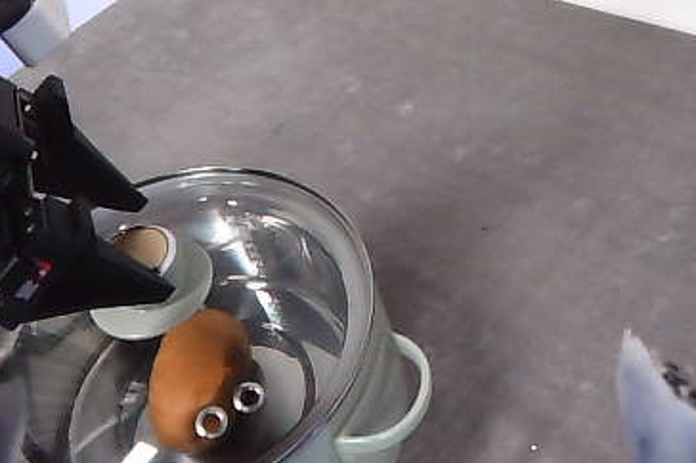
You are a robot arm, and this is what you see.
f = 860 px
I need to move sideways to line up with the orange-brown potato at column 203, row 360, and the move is 73 millimetres to the left.
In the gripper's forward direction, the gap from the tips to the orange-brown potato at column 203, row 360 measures 325 millimetres.
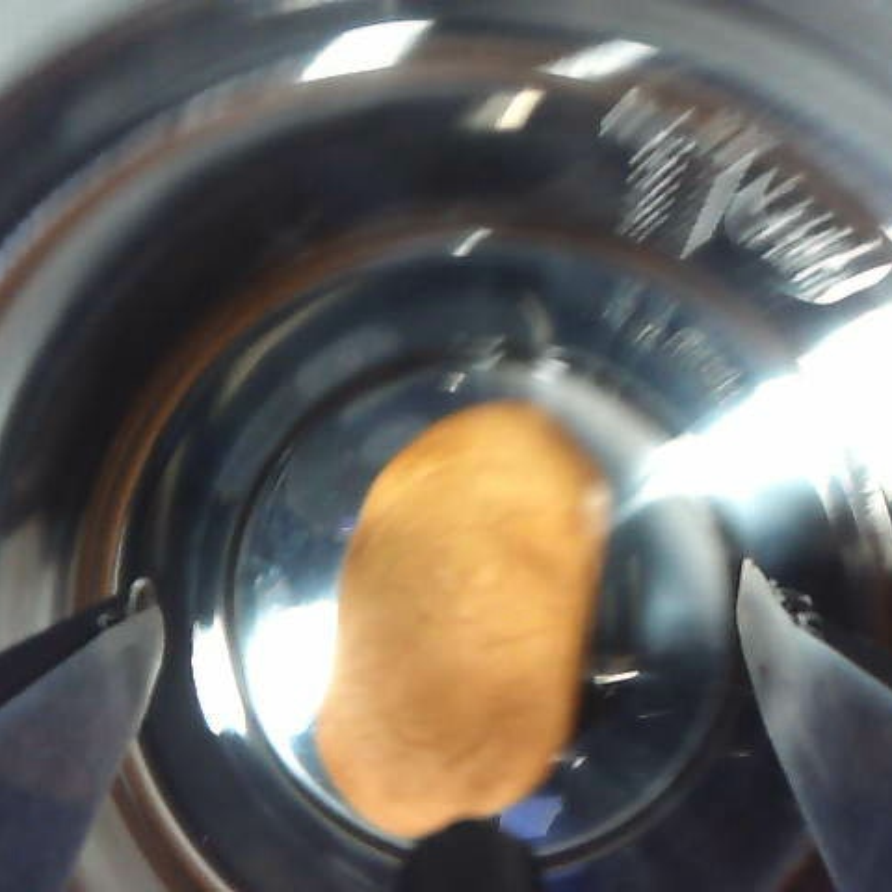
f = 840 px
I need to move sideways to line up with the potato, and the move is 2 millimetres to the right.
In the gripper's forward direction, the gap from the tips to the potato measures 22 millimetres.
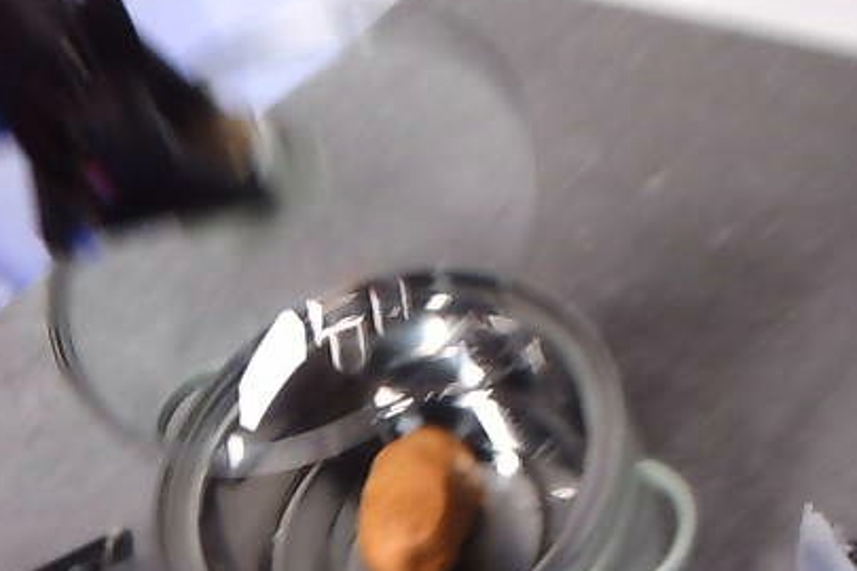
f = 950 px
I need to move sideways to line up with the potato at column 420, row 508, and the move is 28 millimetres to the left.
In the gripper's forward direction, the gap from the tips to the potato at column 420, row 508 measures 302 millimetres.
